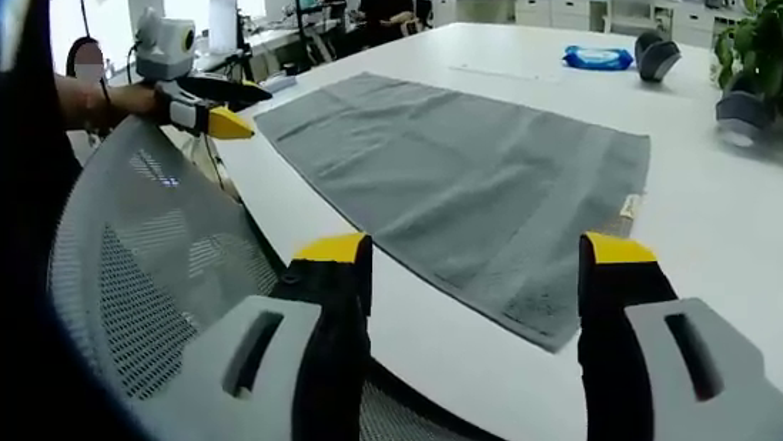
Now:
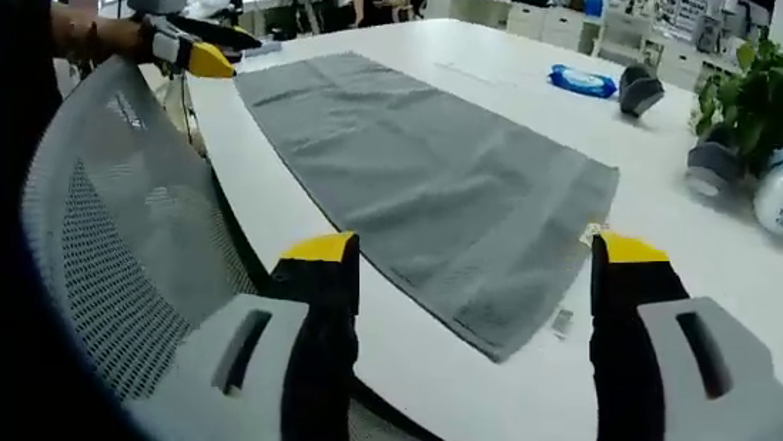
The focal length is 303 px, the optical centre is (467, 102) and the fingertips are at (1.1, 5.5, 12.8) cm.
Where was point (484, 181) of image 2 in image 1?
[515, 172]
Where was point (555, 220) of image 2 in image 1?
[592, 198]
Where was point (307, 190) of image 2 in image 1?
[340, 212]
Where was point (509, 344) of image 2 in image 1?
[562, 332]
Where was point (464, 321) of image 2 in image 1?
[513, 315]
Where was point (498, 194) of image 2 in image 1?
[531, 182]
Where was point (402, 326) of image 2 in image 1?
[449, 327]
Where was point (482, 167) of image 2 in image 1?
[511, 158]
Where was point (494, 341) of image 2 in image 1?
[546, 331]
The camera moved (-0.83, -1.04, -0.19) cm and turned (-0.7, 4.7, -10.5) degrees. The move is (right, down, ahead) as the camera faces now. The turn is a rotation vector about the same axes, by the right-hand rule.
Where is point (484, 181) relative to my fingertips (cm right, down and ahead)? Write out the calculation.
Same point in image 1: (515, 172)
Lens distortion: small
With the camera's turn undone = (515, 172) rotated by (0.7, -4.7, 10.5) degrees = (477, 173)
Disparity in y = 173 - 181 = -8 px, too small to triangulate
Depth by eye: about 35.8 cm
Right of the camera: about 2.0 cm
Down from the camera: about 9.6 cm
Offset = (right, down, depth) - fingertips = (2.0, 9.6, 35.8) - (1.1, 5.5, 12.8) = (0.9, 4.1, 23.0) cm
Would closing now pinch that exact spot? no
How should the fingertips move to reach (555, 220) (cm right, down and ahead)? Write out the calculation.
Same point in image 1: (592, 198)
Lens distortion: too large to triangulate
Depth by eye: about 31.1 cm
Right of the camera: about 9.9 cm
Down from the camera: about 13.2 cm
Offset = (right, down, depth) - fingertips = (9.9, 13.2, 31.1) - (1.1, 5.5, 12.8) = (8.8, 7.7, 18.3) cm
Would closing now pinch that exact spot? no
